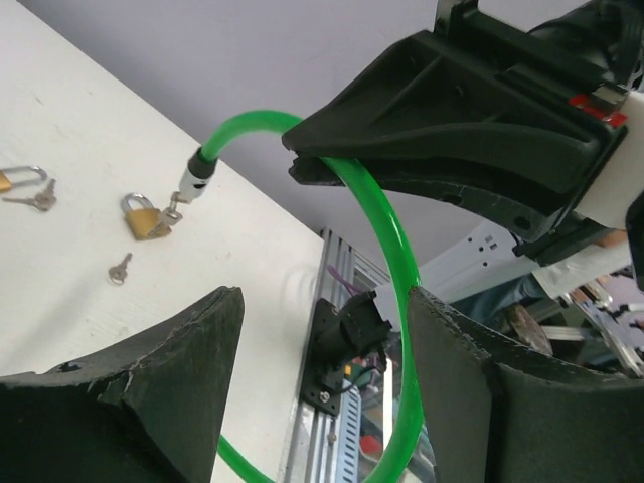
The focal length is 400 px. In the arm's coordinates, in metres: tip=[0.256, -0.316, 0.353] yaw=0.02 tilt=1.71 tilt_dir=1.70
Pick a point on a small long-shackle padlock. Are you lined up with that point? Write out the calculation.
Small long-shackle padlock: at (7, 185)
Going straight down, the gripper lands: below the picture
Offset right in the picture ≈ -0.196 m
Offset up in the picture ≈ 0.261 m
Picture right, in the arm's axes = (cos(yaw), sin(yaw)) = (cos(0.02), sin(0.02)) = (1.000, 0.020)
Picture up, in the arm's axes = (-sin(yaw), cos(yaw)) = (-0.020, 1.000)
Move = offset right * picture right + offset up * picture up = -0.196 * (1.000, 0.020) + 0.261 * (-0.020, 1.000) = (-0.201, 0.257) m
Target = tip + move = (0.256, -0.316) + (-0.201, 0.257) = (0.055, -0.059) m
Distance to move = sqrt((-0.201)^2 + 0.257^2) = 0.326 m
Lined up (within 0.02 m)? 0.326 >= 0.02, so no
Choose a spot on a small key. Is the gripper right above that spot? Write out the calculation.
Small key: at (117, 274)
Going straight down, the gripper lands: below the picture
Offset right in the picture ≈ -0.054 m
Offset up in the picture ≈ 0.228 m
Picture right, in the arm's axes = (cos(yaw), sin(yaw)) = (cos(0.02), sin(0.02)) = (1.000, 0.020)
Picture up, in the arm's axes = (-sin(yaw), cos(yaw)) = (-0.020, 1.000)
Move = offset right * picture right + offset up * picture up = -0.054 * (1.000, 0.020) + 0.228 * (-0.020, 1.000) = (-0.059, 0.227) m
Target = tip + move = (0.256, -0.316) + (-0.059, 0.227) = (0.197, -0.089) m
Distance to move = sqrt((-0.059)^2 + 0.227^2) = 0.235 m
Lined up (within 0.02 m)? 0.235 >= 0.02, so no
